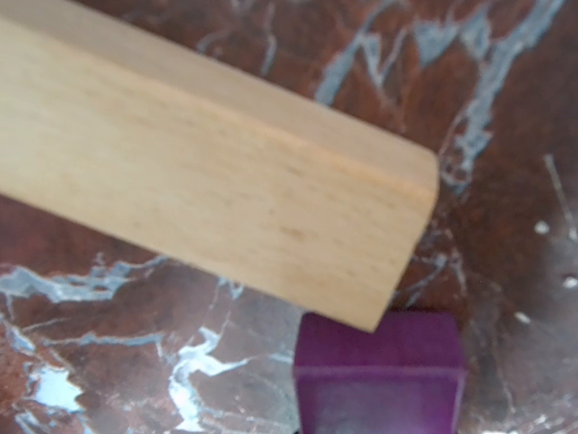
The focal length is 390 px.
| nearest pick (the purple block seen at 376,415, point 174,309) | The purple block seen at 376,415 |
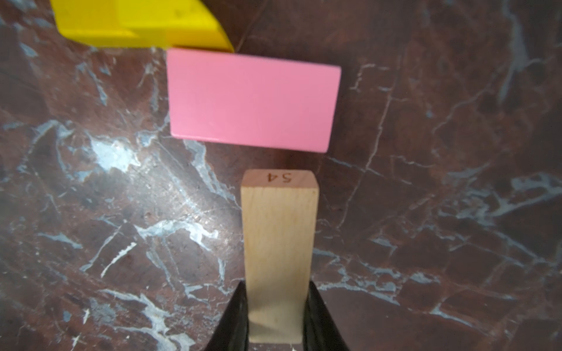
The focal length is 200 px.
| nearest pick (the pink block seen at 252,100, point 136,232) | The pink block seen at 252,100 |
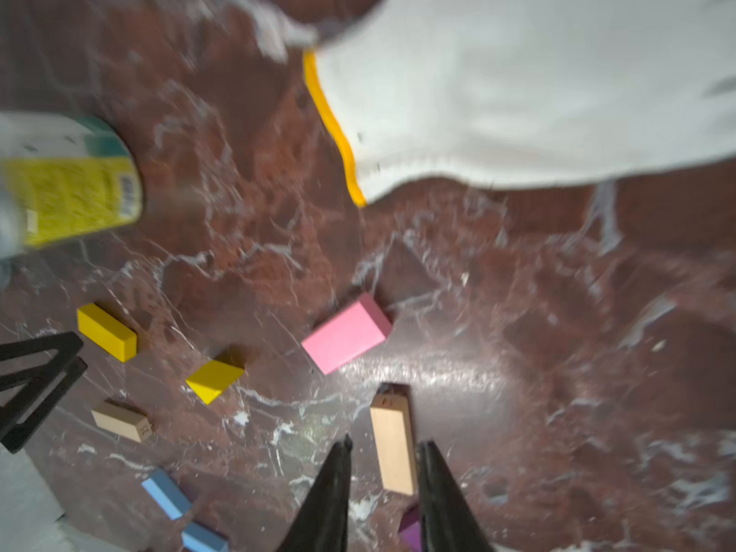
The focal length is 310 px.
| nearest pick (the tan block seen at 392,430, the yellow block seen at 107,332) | The tan block |
